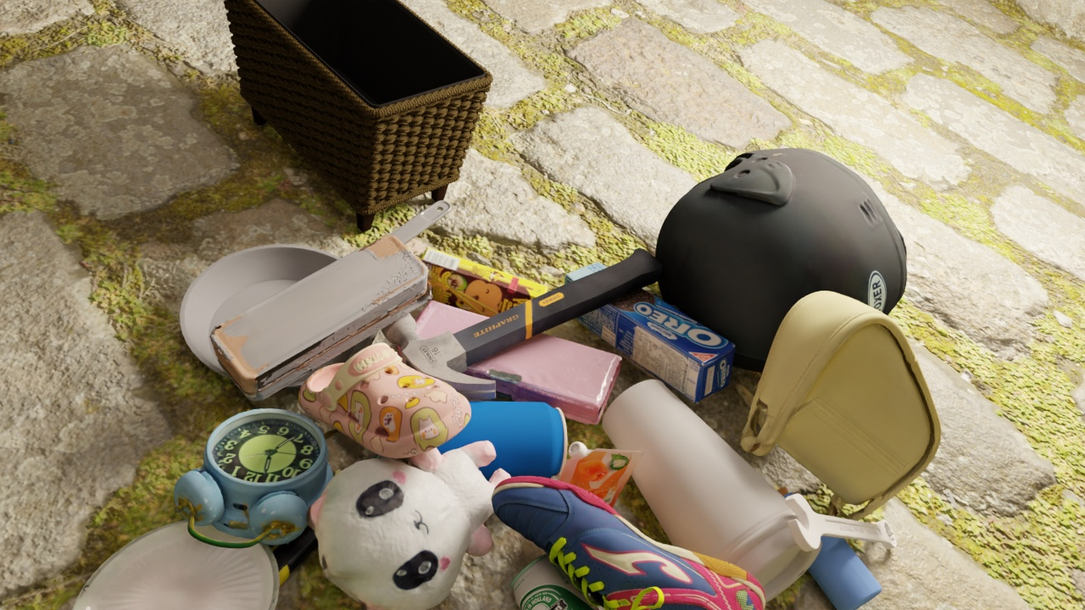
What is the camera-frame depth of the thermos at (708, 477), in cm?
76.2
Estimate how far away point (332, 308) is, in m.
0.742
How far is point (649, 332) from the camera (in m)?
0.858
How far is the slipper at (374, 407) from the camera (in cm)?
69.9
